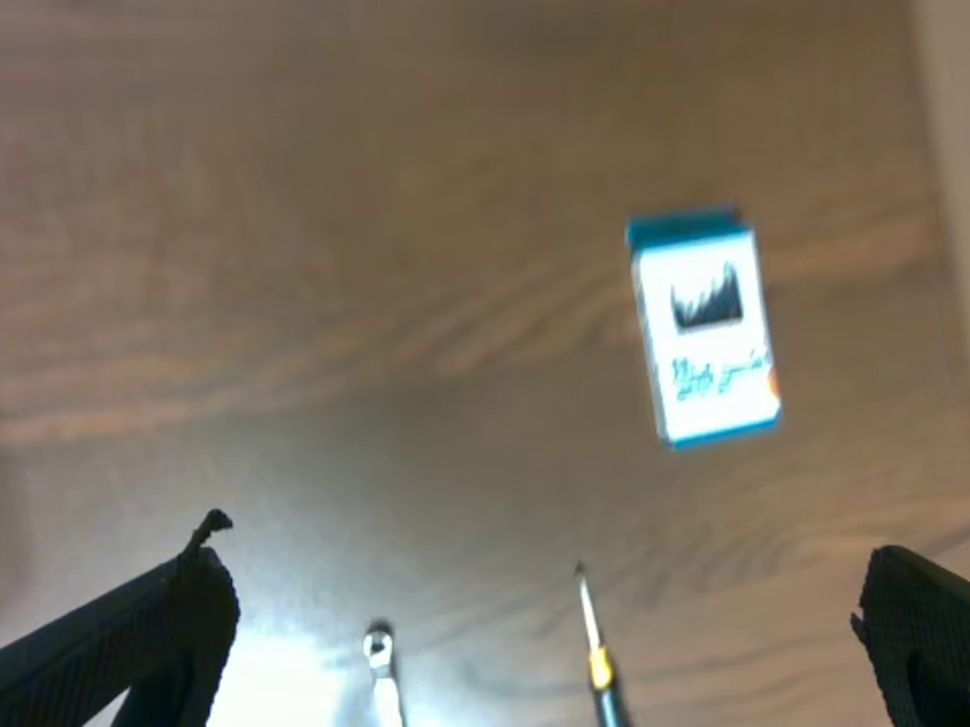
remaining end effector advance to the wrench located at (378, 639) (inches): 8.8
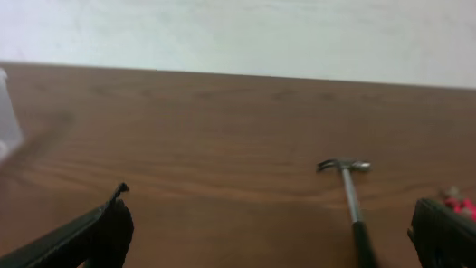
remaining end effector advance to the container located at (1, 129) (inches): 9.6
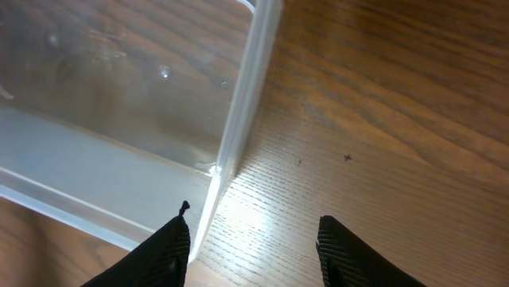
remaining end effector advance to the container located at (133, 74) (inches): 6.6
